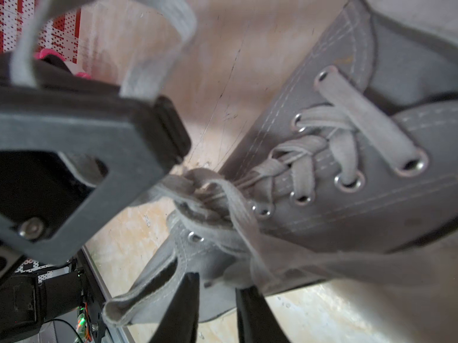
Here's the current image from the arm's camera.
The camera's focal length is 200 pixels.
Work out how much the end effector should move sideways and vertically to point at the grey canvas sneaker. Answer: 5.1 cm to the right, 5.7 cm up
